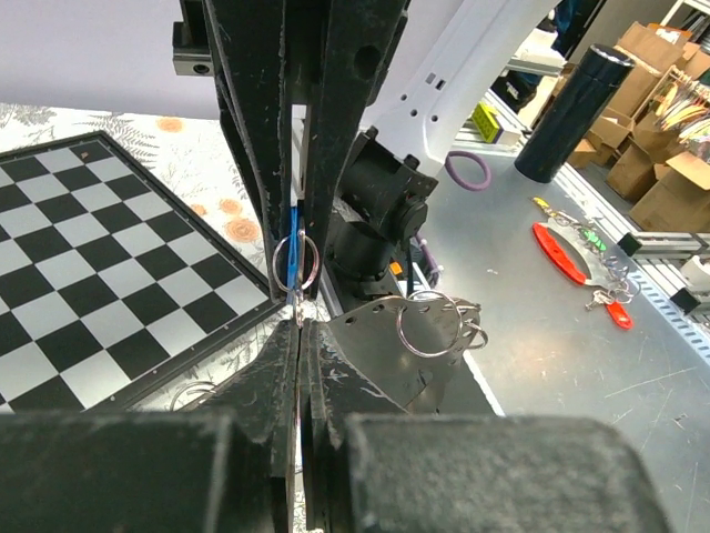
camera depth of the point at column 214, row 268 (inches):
17.3
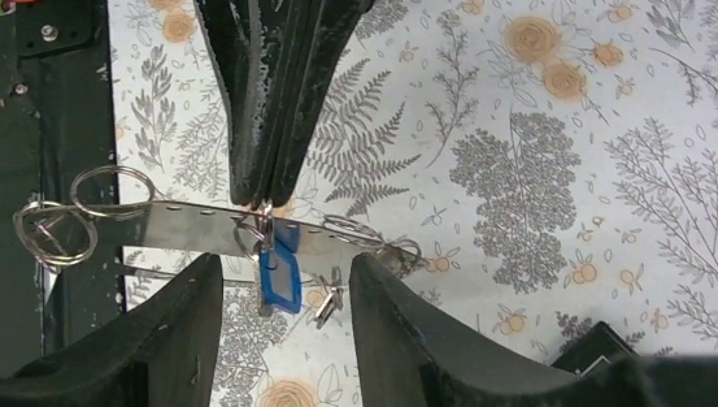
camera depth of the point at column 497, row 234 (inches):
16.0
